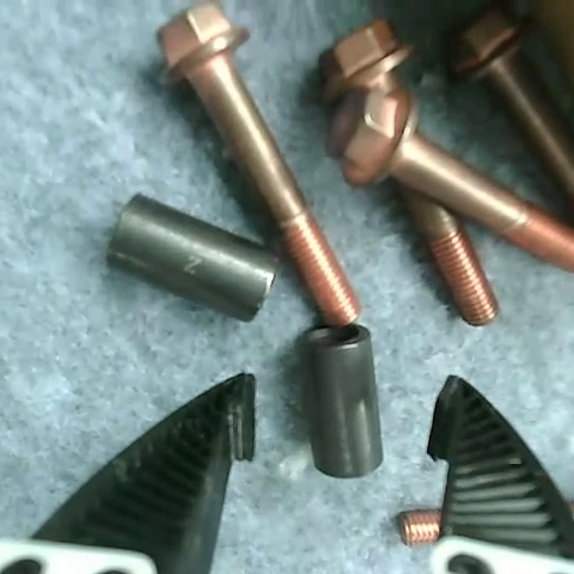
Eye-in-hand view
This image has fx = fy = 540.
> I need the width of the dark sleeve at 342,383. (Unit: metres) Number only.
0.017
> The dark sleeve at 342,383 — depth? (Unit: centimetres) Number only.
12.2
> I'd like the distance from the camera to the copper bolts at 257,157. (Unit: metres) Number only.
0.114
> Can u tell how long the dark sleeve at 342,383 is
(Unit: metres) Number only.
0.035
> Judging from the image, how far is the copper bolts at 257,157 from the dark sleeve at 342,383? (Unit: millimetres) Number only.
53
